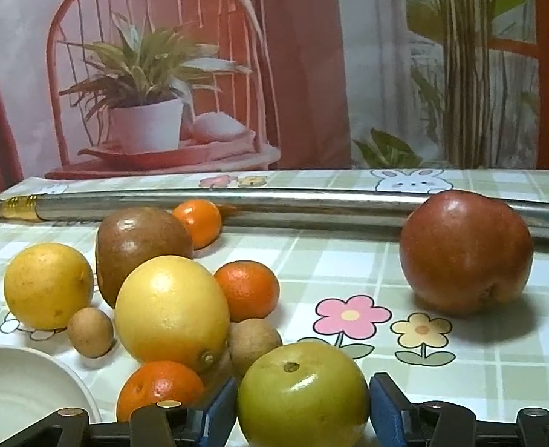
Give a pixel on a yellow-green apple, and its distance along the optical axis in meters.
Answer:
(303,403), 0.125 meters

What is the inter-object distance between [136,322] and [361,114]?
0.531 metres

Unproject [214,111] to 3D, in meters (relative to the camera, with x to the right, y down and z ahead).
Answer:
(-0.095, -0.178, 0.701)

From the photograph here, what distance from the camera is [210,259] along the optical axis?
1.067 ft

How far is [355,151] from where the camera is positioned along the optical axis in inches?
26.69

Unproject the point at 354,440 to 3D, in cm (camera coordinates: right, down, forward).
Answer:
(2.5, 6.8, 13.0)

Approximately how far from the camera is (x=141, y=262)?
24.0cm

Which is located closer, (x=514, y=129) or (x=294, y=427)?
(x=294, y=427)

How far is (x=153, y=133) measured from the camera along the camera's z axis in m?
0.740

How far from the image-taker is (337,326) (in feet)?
0.771

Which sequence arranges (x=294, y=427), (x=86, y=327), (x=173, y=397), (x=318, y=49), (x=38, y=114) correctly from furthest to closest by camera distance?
(x=38, y=114) → (x=318, y=49) → (x=86, y=327) → (x=173, y=397) → (x=294, y=427)

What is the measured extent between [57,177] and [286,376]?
831mm

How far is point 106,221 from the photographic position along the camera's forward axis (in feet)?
0.849

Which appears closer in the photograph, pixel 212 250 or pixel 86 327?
pixel 86 327

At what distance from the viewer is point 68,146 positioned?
79.0 cm

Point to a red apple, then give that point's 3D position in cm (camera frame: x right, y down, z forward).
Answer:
(466, 252), at (9.0, 1.2, 20.1)

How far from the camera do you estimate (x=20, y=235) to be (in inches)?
16.94

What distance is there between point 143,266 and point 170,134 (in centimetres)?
55.7

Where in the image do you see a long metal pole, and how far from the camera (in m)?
[324,206], 0.327 m

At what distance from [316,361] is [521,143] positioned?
59.2cm
